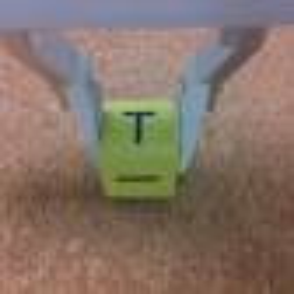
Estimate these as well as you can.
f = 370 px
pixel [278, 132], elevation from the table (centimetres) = 0.0
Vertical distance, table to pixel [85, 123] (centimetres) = 4.5
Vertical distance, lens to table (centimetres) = 16.2
